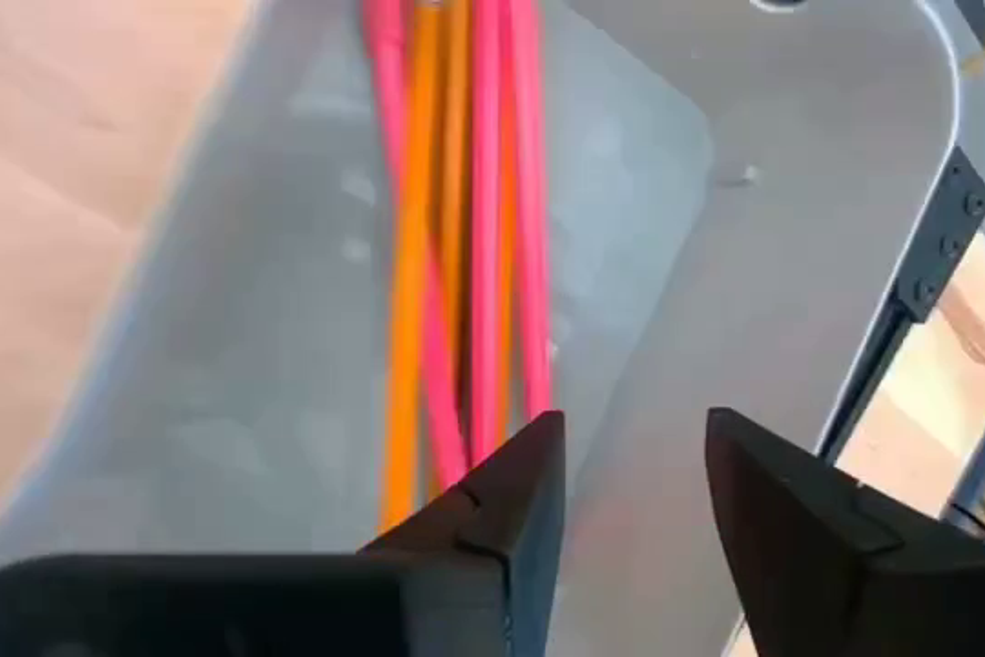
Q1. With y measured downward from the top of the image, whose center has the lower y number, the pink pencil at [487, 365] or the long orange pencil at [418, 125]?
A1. The long orange pencil

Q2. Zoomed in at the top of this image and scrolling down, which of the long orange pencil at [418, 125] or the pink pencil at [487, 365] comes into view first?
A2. The long orange pencil

